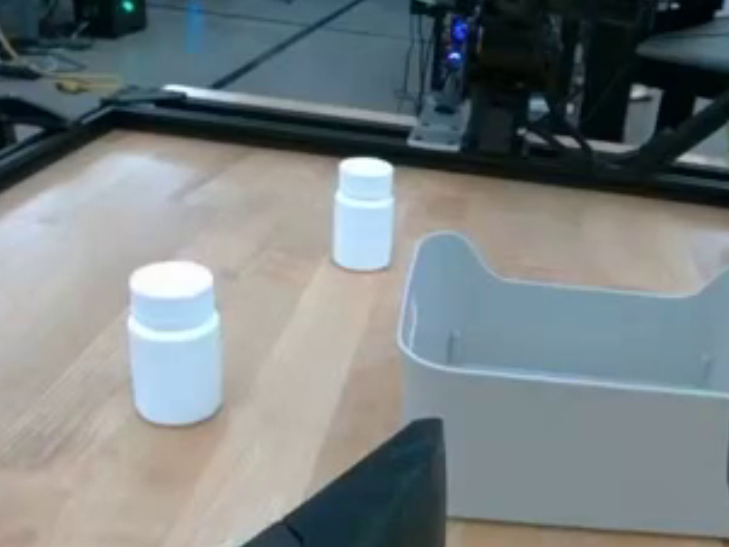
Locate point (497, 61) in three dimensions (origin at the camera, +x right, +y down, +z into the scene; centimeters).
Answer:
(12.3, -19.4, 71.5)

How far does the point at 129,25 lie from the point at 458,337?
4.655 meters

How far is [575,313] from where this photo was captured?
0.421m

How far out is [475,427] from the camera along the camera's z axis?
0.303 metres

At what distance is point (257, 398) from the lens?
424mm

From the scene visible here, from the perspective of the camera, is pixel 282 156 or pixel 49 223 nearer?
pixel 49 223

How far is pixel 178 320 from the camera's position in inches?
14.79

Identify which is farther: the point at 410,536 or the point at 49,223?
the point at 49,223

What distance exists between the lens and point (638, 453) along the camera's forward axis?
0.994 ft

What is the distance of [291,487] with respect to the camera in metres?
0.362

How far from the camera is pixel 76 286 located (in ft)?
1.713

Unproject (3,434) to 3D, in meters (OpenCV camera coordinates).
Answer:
(-0.163, 0.075, 0.393)

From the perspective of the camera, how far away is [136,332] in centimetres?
38.1

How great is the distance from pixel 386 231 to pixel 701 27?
3.448 ft

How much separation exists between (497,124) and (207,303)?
0.438 meters

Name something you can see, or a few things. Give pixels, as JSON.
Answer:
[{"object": "basket", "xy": [626, 383]}]

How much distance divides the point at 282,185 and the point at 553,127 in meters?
0.277

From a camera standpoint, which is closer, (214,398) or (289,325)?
(214,398)
